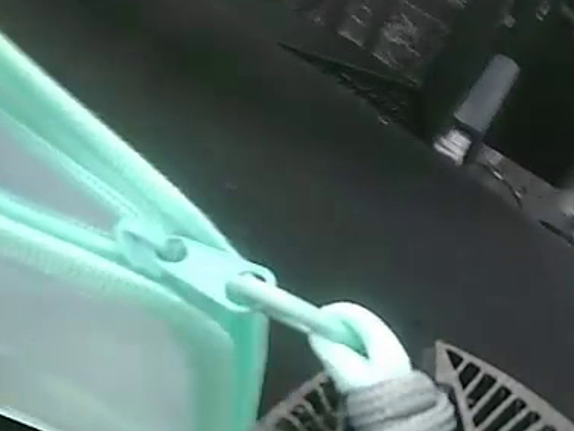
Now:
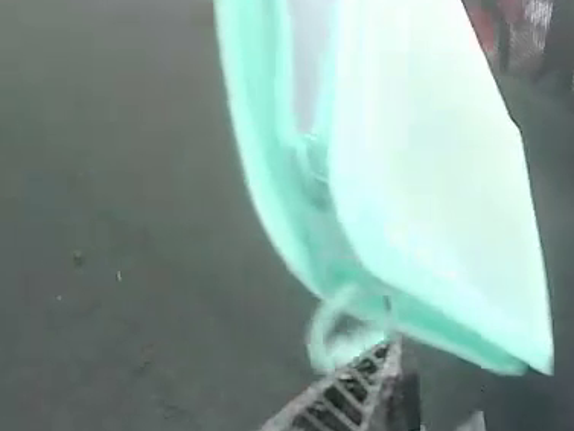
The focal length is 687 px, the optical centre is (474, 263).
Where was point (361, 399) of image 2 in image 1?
on the gripper
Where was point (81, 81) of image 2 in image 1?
out of view
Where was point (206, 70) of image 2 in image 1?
out of view
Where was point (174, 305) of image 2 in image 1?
out of view
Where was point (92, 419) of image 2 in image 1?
out of view
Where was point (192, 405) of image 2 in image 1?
out of view
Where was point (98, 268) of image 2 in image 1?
out of view
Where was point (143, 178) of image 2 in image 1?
out of view
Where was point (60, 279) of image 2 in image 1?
out of view
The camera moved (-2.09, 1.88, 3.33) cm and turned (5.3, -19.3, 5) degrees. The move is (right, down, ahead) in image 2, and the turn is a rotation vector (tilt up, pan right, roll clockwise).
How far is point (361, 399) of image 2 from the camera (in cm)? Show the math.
In image 1: it moves with the camera, so can't triangulate
Depth ≈ 11.3 cm
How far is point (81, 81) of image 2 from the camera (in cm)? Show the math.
In image 1: out of view, so can't triangulate
Depth ≈ 47.7 cm
